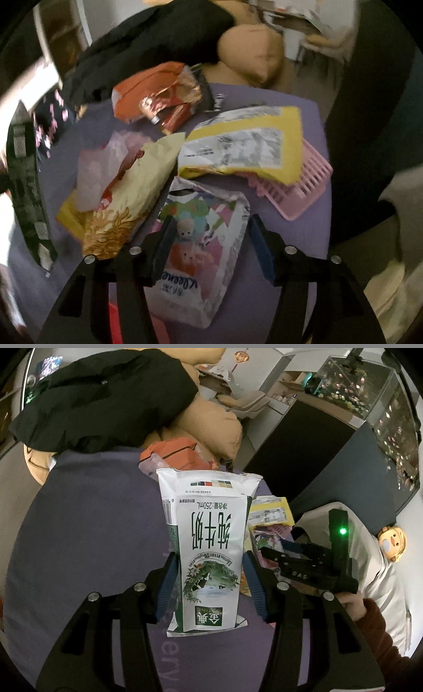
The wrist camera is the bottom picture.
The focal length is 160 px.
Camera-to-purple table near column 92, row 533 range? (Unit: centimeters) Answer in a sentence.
The depth of the purple table near column 92, row 533 is 17.9 cm.
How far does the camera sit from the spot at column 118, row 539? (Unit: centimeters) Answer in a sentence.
Along the camera's viewing axis, the spot at column 118, row 539 is 19.4 cm out.
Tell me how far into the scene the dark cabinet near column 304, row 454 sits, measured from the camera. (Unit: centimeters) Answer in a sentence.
The distance from the camera to the dark cabinet near column 304, row 454 is 48.8 cm.
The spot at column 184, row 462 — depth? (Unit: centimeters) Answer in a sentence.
The spot at column 184, row 462 sits 28.7 cm from the camera.
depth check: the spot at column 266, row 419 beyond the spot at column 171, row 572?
yes
